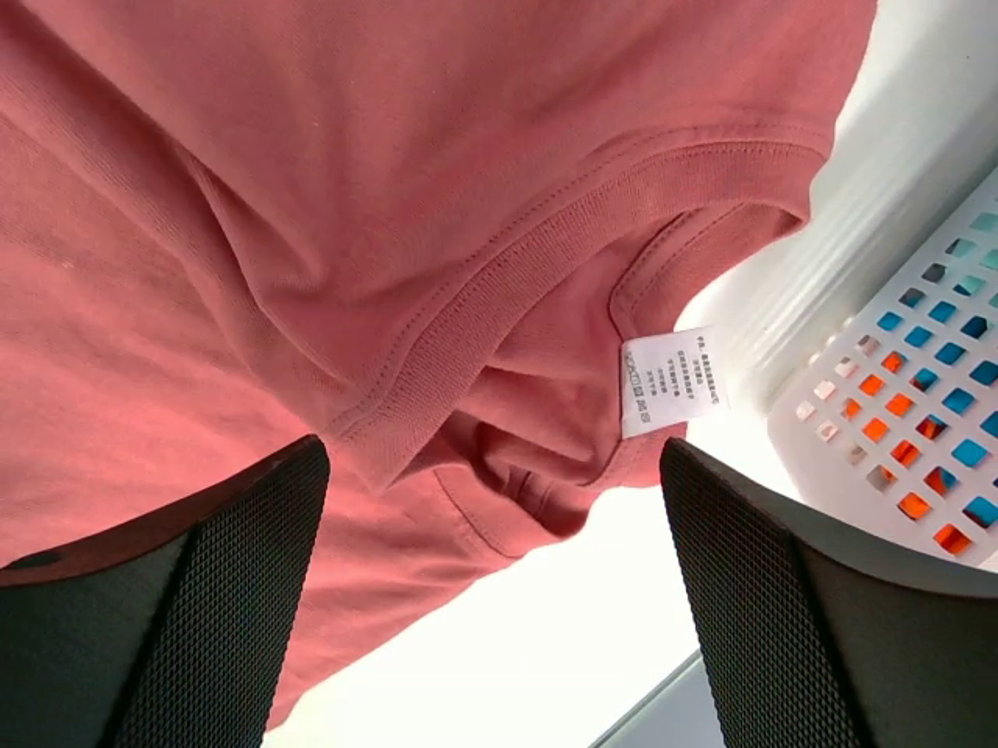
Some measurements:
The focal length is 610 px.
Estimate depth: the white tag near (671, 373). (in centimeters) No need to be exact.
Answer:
17 centimeters
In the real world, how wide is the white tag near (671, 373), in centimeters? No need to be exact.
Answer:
3 centimeters
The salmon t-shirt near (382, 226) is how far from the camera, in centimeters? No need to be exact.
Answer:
15 centimeters
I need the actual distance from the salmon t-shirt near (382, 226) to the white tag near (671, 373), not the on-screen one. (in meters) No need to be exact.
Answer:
0.09 meters
